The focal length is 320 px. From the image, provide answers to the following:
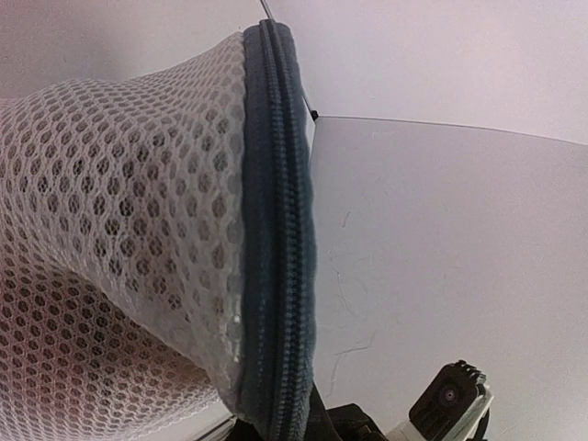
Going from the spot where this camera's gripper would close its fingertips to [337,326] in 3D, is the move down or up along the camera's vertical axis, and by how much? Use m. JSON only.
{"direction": "down", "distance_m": 0.222}

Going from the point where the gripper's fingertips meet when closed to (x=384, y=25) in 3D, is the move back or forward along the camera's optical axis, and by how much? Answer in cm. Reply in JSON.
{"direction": "forward", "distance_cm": 41.8}

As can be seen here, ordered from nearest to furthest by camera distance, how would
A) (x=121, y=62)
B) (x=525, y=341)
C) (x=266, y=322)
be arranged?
(x=266, y=322) < (x=121, y=62) < (x=525, y=341)

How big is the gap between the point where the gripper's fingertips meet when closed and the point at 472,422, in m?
0.15

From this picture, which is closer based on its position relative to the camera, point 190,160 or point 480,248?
point 190,160

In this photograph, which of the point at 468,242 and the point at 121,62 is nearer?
the point at 121,62

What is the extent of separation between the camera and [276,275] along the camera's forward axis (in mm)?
62

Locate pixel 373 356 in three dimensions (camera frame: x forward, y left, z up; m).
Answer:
(0.698, -0.213, -0.343)

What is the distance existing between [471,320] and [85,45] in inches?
33.68

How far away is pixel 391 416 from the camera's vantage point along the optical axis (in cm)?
64.3

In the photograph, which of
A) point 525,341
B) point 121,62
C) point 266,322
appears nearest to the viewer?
point 266,322

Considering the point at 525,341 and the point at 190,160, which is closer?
the point at 190,160

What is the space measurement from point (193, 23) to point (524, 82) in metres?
0.68

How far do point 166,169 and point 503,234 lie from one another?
84.8 centimetres

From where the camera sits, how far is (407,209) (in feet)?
2.52

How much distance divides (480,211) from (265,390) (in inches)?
32.51

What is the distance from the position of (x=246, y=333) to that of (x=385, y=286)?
28.87 inches

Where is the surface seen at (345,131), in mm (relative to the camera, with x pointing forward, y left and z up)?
(868, -170, 240)

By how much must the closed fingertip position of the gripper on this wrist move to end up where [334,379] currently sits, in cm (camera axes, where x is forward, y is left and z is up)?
(61.3, -12.2, -35.7)

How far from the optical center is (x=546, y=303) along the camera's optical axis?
1.954 feet

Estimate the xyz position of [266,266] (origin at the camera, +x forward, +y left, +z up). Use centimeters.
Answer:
(6.2, 0.4, -1.0)

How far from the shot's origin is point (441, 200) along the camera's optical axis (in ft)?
2.45

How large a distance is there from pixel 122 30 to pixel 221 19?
16.0cm

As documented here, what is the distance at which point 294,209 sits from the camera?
63 mm

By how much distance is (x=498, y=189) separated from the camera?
2.325ft

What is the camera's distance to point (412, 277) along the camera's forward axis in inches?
28.39

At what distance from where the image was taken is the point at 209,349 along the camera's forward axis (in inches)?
2.59
